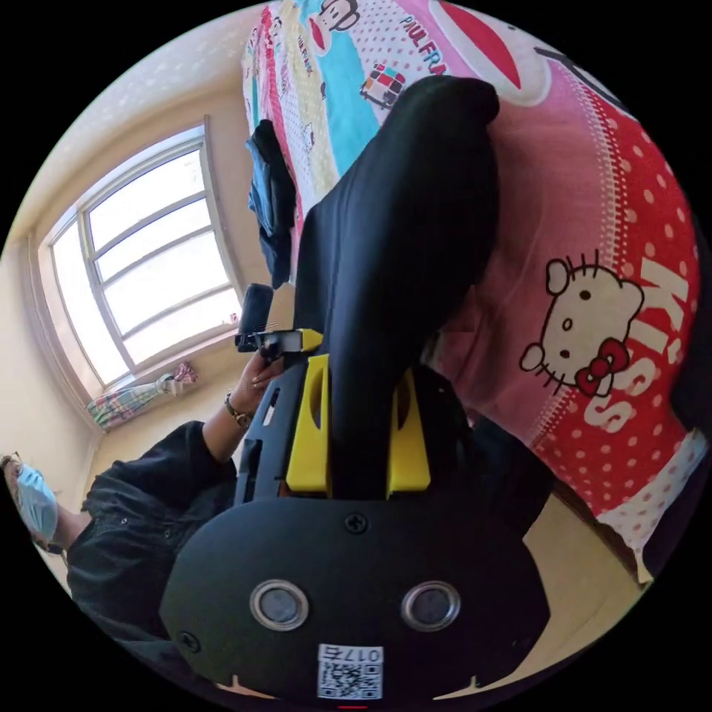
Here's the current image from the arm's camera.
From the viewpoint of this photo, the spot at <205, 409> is 1.41 m away.
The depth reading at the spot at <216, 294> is 1.51 m.
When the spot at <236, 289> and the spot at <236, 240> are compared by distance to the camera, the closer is the spot at <236, 240>.
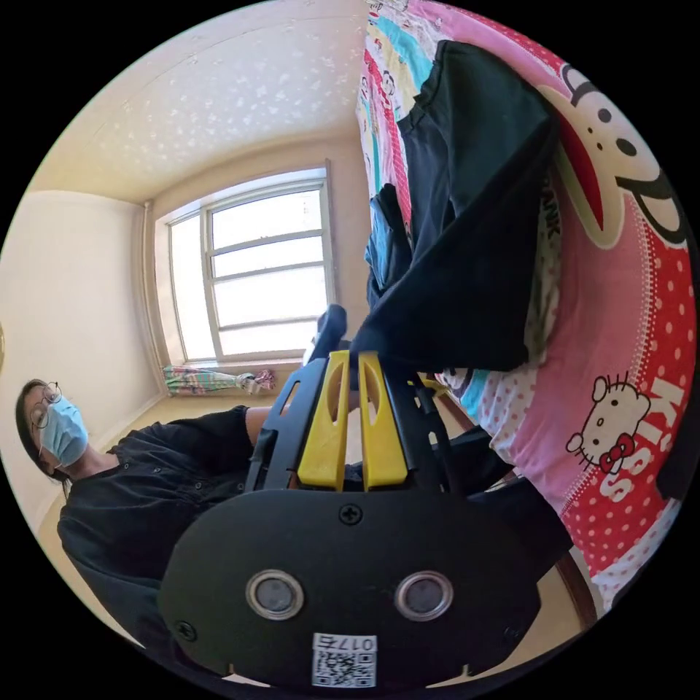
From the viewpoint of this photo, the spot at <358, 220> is 1.49 m away.
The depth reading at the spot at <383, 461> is 0.06 m.
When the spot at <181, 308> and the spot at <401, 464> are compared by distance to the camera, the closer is the spot at <401, 464>.
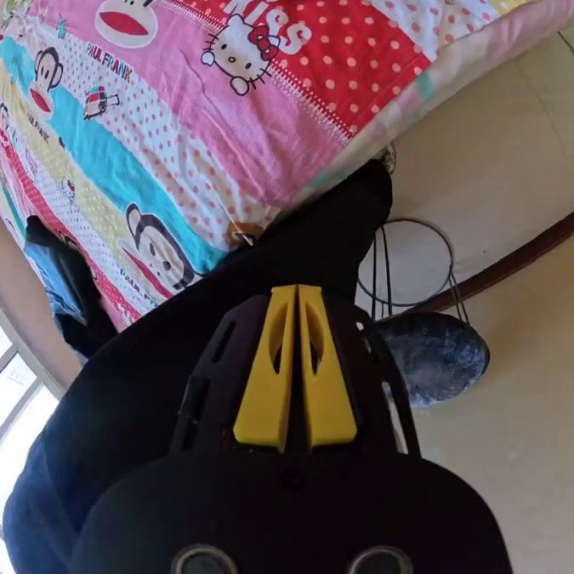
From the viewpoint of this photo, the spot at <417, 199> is 0.67 m away.
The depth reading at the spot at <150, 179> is 0.29 m.
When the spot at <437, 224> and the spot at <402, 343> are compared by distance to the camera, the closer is the spot at <402, 343>.
